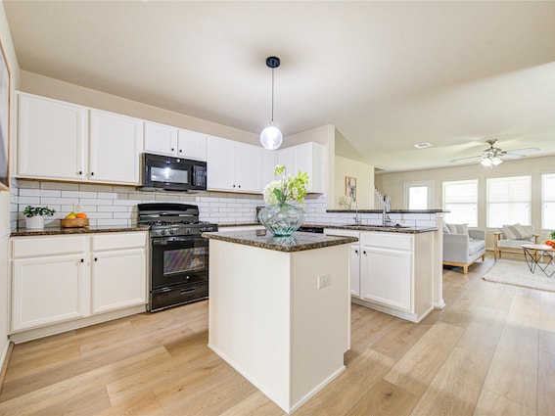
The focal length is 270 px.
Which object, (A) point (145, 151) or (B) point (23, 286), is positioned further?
(A) point (145, 151)

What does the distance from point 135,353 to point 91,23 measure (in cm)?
253

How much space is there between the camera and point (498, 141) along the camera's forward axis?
5.09 metres

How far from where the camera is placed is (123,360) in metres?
2.00

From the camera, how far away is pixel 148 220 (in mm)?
3313

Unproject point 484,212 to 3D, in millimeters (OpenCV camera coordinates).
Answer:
(5674, 133, 7274)

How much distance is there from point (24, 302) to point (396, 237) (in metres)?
3.37

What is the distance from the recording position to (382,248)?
2.86 m

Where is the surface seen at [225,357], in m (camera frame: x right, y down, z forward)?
(-0.38, 1.11, 1.99)

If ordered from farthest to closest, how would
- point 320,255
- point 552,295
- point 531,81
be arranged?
point 552,295
point 531,81
point 320,255

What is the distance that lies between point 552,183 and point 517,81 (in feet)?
17.5

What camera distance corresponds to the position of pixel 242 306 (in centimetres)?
184

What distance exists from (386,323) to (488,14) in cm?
266

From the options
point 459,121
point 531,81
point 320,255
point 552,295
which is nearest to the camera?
point 320,255

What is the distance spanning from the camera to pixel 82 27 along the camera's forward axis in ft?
6.80

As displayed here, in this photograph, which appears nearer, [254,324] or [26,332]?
[254,324]

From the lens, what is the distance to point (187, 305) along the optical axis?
3.13 metres

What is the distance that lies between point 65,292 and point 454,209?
9037 millimetres

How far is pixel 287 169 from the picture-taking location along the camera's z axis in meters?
4.44

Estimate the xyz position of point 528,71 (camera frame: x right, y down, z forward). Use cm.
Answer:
(252, -137, 266)

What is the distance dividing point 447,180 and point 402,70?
6.62 metres

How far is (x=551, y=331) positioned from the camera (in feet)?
8.01

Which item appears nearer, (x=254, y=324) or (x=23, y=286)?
(x=254, y=324)
